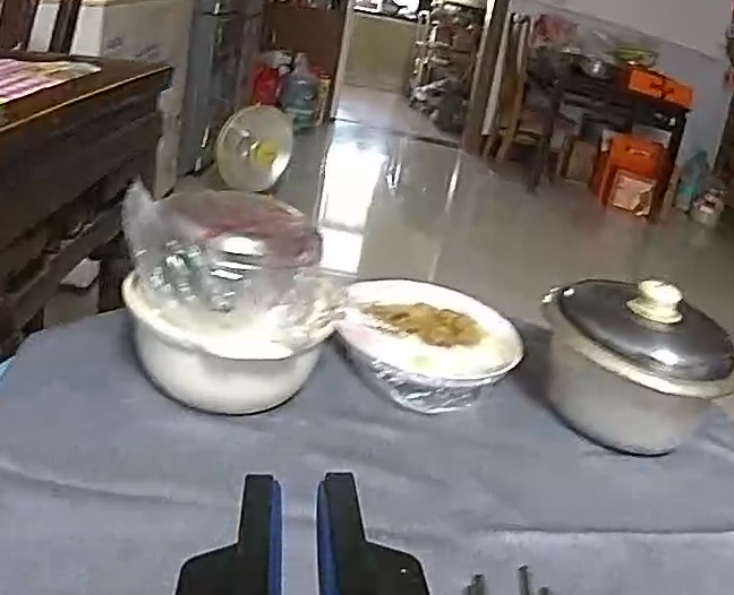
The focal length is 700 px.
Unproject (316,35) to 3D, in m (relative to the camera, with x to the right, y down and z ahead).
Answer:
(-0.308, -1.763, 4.436)

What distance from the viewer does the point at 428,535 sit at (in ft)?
1.500

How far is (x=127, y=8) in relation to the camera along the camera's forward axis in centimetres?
169.5

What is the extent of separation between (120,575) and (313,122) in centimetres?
425.9

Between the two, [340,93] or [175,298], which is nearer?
[175,298]

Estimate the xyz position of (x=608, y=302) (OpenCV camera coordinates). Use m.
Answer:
(0.224, 0.004, 0.616)

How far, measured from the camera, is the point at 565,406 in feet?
2.058

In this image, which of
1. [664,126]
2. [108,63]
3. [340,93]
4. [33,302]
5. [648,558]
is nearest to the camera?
[648,558]

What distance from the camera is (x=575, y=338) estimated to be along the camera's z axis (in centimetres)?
60.2

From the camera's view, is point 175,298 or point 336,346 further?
point 336,346

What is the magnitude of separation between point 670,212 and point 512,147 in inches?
46.07

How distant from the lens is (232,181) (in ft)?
8.812

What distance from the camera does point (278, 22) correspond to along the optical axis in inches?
173.15

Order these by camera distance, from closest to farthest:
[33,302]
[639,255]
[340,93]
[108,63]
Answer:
[33,302]
[108,63]
[639,255]
[340,93]

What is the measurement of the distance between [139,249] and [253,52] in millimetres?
3673

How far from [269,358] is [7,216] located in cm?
27.2

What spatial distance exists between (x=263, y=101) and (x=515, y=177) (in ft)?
5.369

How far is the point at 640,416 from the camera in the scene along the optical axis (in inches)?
22.85

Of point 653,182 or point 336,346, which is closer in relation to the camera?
point 336,346

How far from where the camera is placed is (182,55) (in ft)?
8.062

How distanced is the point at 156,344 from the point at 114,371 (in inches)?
2.25

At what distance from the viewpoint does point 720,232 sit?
14.122ft

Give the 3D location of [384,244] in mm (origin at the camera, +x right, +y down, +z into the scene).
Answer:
(71, -208, 2761)
